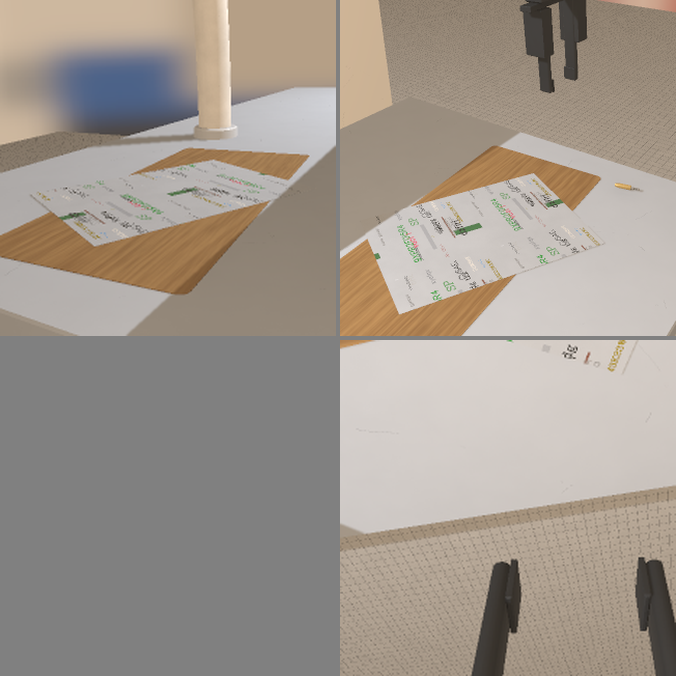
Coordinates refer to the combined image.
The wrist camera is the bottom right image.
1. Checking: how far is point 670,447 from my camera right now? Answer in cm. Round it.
39 cm.
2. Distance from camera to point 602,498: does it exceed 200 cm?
No.
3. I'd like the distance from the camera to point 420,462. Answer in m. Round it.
That's 0.42 m.
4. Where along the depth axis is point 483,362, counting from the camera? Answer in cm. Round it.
35 cm.
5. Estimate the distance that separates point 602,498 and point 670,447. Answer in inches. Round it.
I'd say 49 in.
